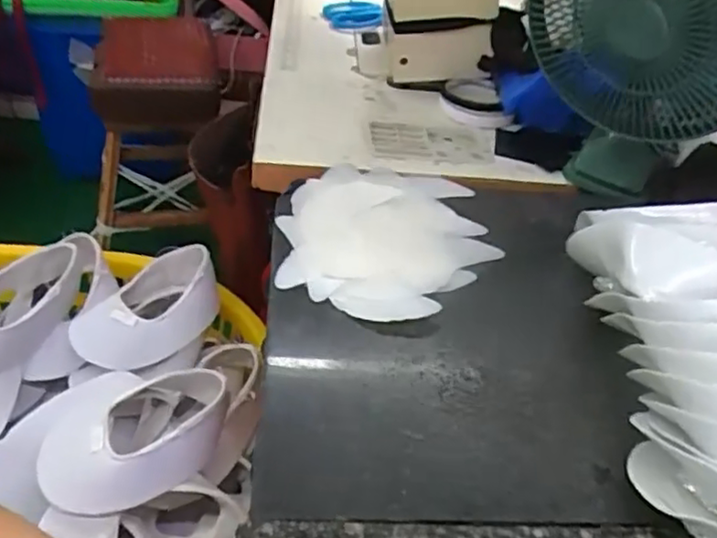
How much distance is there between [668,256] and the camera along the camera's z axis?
470mm

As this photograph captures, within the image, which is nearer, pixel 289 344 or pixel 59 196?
pixel 289 344

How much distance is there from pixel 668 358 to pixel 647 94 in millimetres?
268

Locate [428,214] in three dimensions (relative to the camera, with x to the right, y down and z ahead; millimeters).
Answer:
(68, -53, 631)

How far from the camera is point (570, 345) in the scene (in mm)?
526

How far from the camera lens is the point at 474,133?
0.81 m

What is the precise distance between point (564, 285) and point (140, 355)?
1.447 ft

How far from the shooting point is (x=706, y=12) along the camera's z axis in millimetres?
498

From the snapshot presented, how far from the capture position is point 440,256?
0.58 m

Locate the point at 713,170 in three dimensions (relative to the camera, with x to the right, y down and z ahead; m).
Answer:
(0.387, -0.107, 0.706)

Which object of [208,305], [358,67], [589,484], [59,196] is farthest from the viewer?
[59,196]

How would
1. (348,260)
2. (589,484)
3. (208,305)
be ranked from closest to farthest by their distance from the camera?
(589,484), (348,260), (208,305)

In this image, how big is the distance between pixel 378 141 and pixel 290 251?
0.26m

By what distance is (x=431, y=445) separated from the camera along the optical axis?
0.45 metres

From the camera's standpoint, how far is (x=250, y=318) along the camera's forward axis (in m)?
0.82

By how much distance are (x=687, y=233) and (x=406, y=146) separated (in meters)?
0.37

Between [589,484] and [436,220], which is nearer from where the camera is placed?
[589,484]

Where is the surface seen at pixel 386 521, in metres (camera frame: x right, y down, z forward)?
(0.017, 0.150, 0.405)

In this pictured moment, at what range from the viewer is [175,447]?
0.61 m

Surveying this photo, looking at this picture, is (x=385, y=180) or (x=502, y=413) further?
(x=385, y=180)

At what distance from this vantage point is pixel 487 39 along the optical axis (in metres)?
0.81

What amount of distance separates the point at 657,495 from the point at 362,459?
180 mm

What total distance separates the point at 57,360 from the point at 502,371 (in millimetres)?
515
